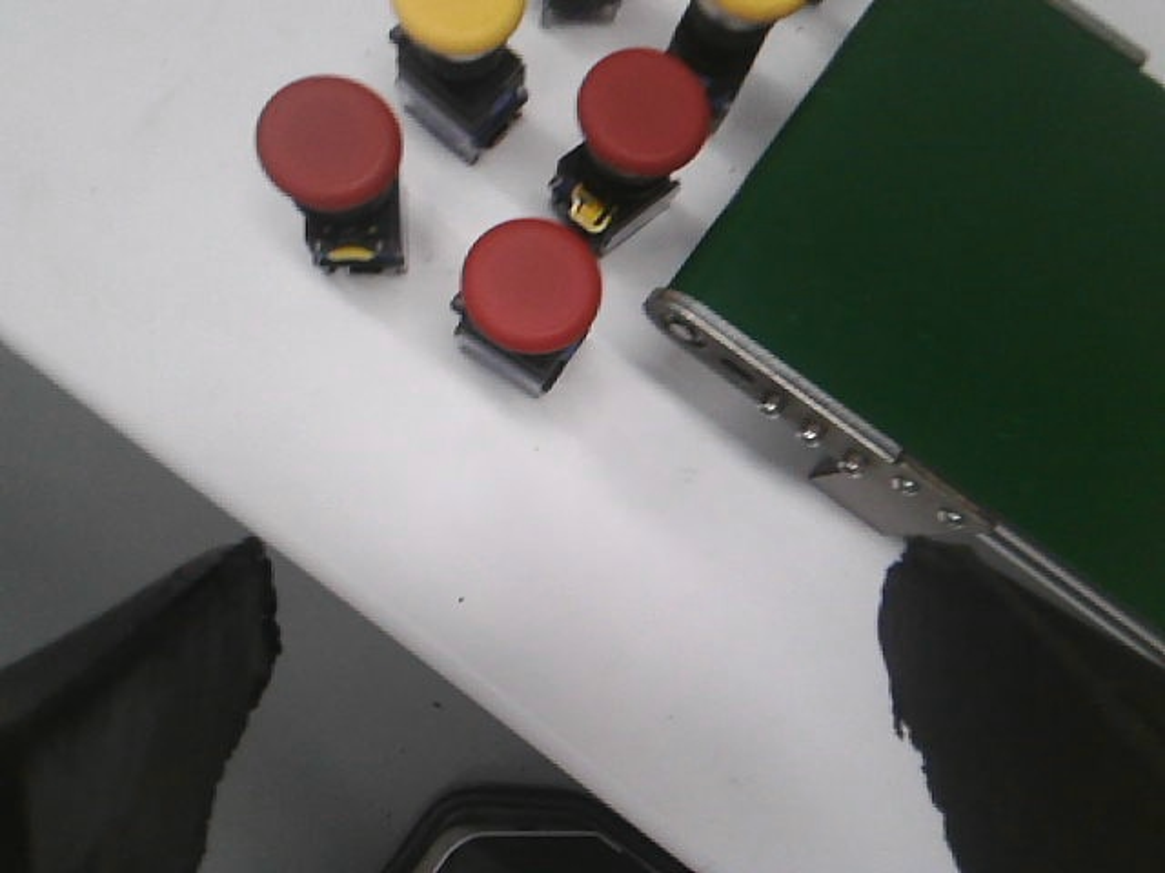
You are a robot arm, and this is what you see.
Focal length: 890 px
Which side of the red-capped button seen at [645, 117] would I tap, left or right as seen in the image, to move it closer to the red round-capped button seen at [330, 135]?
right
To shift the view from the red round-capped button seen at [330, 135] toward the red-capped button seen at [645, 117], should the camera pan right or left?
right
